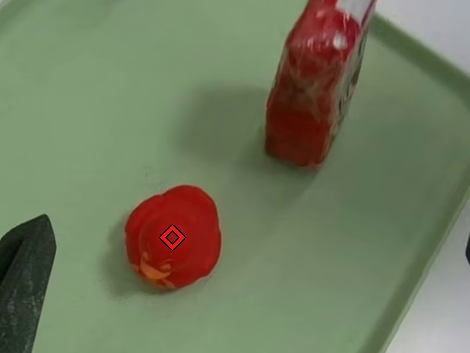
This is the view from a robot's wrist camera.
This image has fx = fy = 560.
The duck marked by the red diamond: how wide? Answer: 0.045 meters
